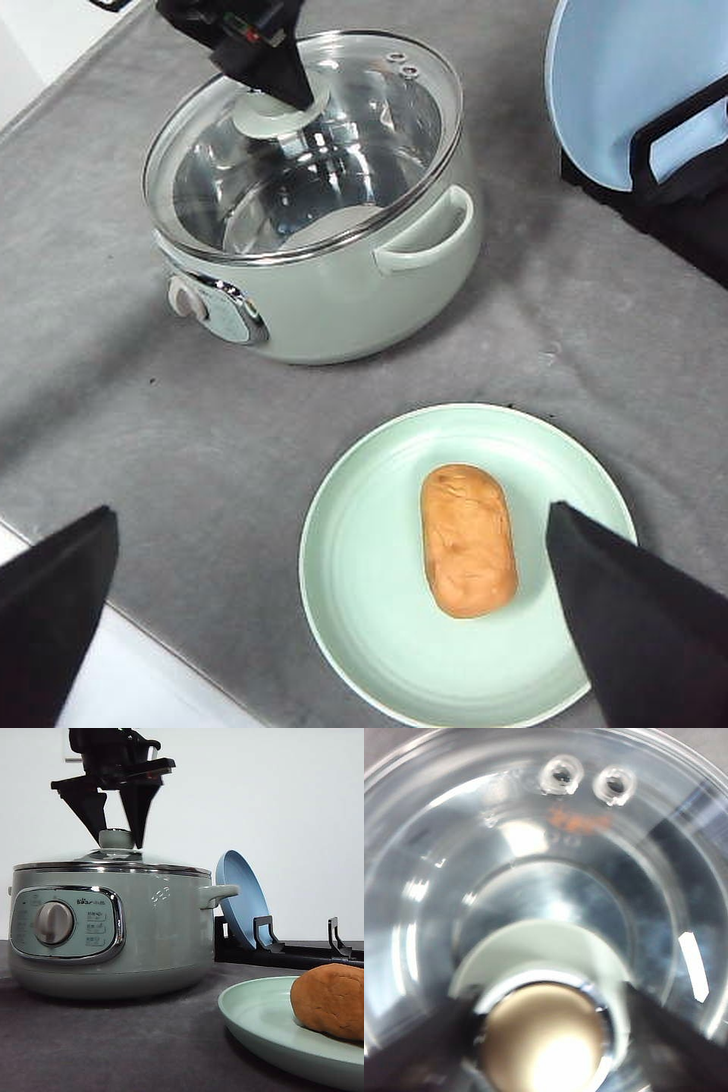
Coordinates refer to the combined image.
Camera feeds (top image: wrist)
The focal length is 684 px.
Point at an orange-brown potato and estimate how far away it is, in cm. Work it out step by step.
Pixel: (465, 539)
Opposite edges: (456, 462), (477, 616)
Size in pixels = √((477 − 456)² + (616 − 462)²) = 155 px
Physical size ≈ 9.0 cm
Depth = focal length × physical size / size in pixels = 684 × 9.0 / 155 = 39.7 cm
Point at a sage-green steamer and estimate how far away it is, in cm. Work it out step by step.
Pixel: (335, 303)
Opposite edges: (153, 225), (465, 177)
Size in pixels = √((465 − 153)² + (225 − 177)²) = 316 px
Physical size ≈ 21.6 cm
Depth = focal length × physical size / size in pixels = 684 × 21.6 / 316 = 46.8 cm
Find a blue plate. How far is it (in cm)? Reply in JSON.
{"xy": [637, 77], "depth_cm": 51.3}
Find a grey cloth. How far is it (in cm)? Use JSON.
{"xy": [63, 348], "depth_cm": 63.4}
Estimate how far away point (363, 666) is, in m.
0.400
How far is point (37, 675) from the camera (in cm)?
9.6
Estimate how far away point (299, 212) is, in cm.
59.2
